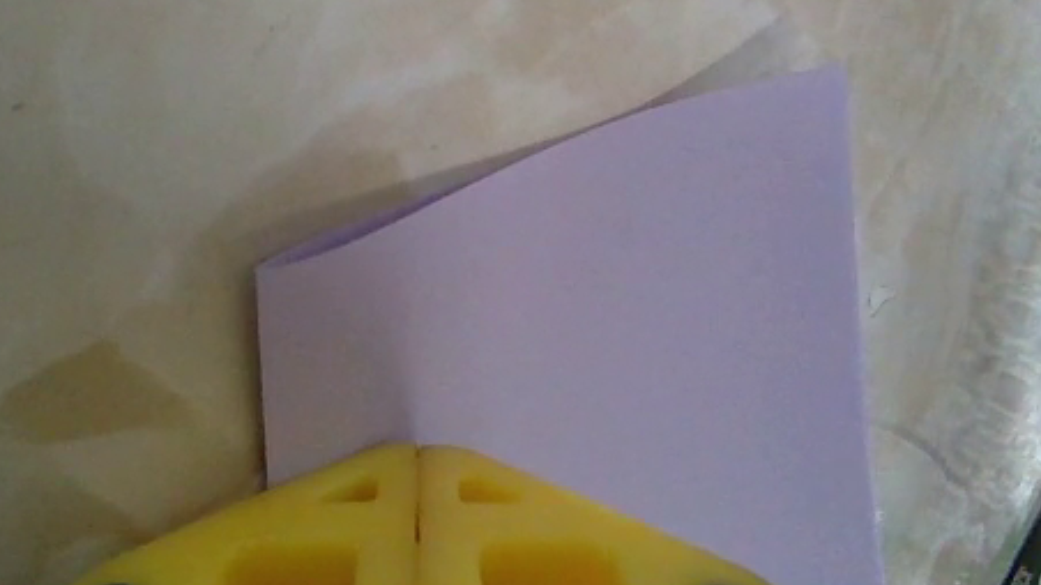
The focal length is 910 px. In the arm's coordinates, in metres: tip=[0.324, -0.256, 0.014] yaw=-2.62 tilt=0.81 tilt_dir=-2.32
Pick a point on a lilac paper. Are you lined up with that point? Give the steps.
Lilac paper: at (620, 316)
Where the gripper would land if it went straight down: (404, 485)
Offset right in the image ≈ 0.032 m
Offset up in the image ≈ 0.011 m
Image right, in the arm's axes = (cos(yaw), sin(yaw)) = (cos(-2.62), sin(-2.62)) = (-0.867, -0.498)
Image up, in the arm's axes = (-sin(yaw), cos(yaw)) = (0.498, -0.867)
Move = offset right × image right + offset up × image up = 0.032 × (-0.867, -0.498) + 0.011 × (0.498, -0.867) = (-0.022, -0.025) m
New position = tip + move = (0.324, -0.256) + (-0.022, -0.025) = (0.302, -0.281) m
Distance to move = √((-0.022)² + (-0.025)²) = 0.033 m
Lined up (within 0.02 m)? 0.033 ≥ 0.02, so no
